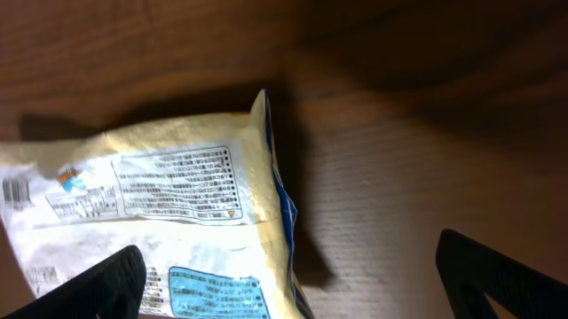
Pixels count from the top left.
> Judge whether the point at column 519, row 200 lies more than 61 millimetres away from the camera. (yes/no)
yes
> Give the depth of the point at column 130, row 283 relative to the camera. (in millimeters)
88
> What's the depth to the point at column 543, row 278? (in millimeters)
63
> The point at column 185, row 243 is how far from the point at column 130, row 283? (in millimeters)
69
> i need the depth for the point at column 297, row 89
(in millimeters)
157
